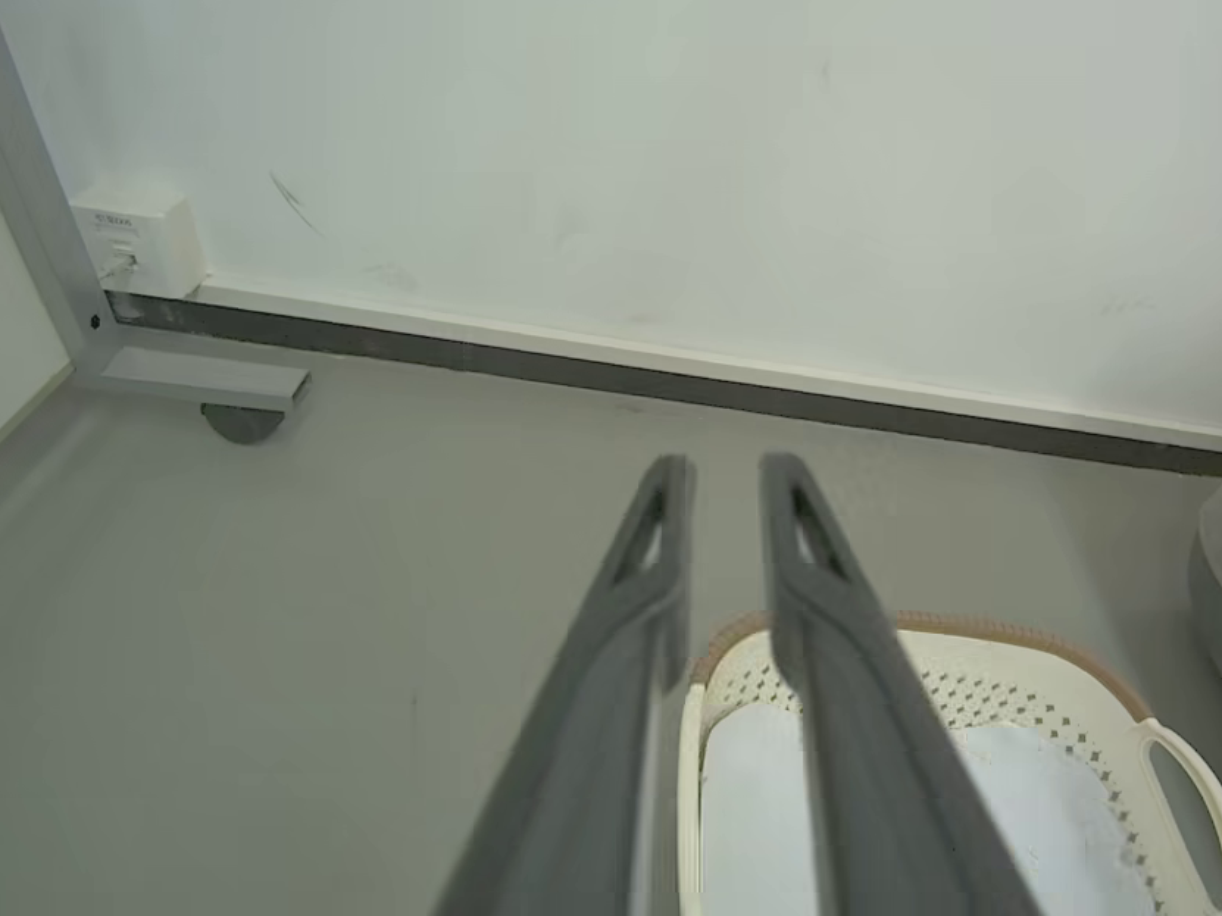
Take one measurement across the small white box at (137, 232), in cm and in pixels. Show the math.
Physical size ≈ 10.1 cm
Opposite edges: (125, 190), (156, 296)
Apparent size = √((156 - 125)² + (296 - 190)²) = 110 px
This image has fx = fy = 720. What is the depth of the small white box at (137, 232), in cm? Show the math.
Distance = focal length × physical size / apparent size = 720 × 10.1 / 110 = 66.1 cm
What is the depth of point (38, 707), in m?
0.473
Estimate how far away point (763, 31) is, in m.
0.585
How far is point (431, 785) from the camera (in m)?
0.483
